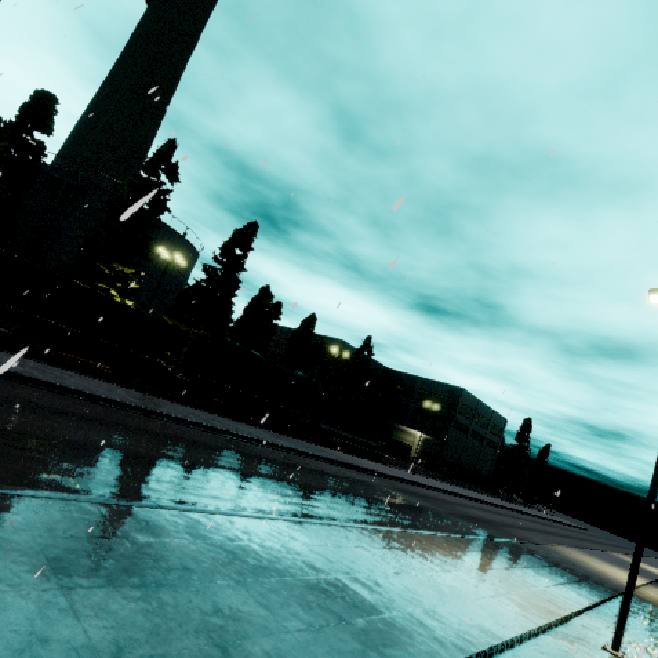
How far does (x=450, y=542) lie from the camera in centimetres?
1642

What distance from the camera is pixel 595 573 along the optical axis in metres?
24.3

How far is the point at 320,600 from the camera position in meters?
7.06

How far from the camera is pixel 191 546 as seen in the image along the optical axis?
7197 millimetres

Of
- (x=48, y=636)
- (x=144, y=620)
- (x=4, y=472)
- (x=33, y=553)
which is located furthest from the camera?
(x=4, y=472)

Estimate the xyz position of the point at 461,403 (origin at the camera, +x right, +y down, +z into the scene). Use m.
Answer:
(23.32, 13.18, 77.04)

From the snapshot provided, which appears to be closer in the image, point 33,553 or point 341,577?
point 33,553

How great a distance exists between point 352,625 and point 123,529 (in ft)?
12.5

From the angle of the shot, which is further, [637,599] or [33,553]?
[637,599]

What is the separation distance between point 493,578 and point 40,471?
41.2 ft

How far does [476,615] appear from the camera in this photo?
9258mm

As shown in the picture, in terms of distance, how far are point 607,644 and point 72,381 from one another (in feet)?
69.7

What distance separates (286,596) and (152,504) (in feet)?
10.7

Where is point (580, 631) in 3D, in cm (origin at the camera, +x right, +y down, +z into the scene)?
(700, 843, 1211)

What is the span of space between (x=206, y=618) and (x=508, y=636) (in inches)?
264

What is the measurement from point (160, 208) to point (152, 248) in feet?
17.4

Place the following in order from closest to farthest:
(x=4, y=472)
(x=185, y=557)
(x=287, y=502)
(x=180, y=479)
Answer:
(x=185, y=557) < (x=4, y=472) < (x=180, y=479) < (x=287, y=502)

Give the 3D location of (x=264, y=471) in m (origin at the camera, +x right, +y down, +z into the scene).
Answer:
(-2.60, 5.75, 17.77)

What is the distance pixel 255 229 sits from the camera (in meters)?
44.0

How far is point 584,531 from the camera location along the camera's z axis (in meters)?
77.8

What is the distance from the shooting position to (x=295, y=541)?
9.55 m

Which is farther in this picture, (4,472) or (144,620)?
(4,472)

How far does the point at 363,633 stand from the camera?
649cm
